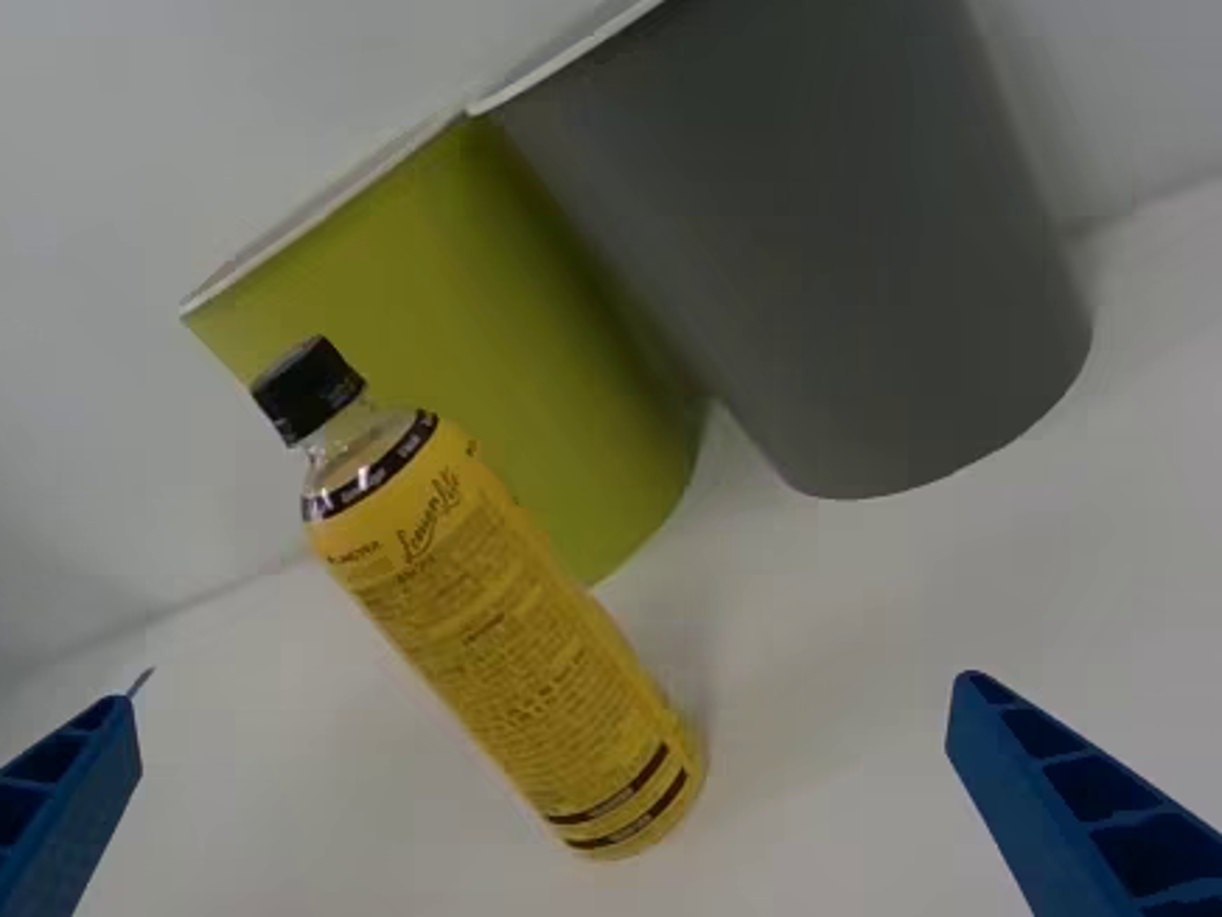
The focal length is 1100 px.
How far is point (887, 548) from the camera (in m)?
0.44
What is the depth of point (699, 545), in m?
0.53
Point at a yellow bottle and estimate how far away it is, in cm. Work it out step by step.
Position in the image: (497, 635)
Edges: (283, 363), (664, 837)
Apparent size = √((664 − 283)² + (837 − 363)²) = 608 px
True size ≈ 20.8 cm
Depth = focal length × true size / apparent size = 1100 × 20.8 / 608 = 37.6 cm
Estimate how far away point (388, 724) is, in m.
0.57
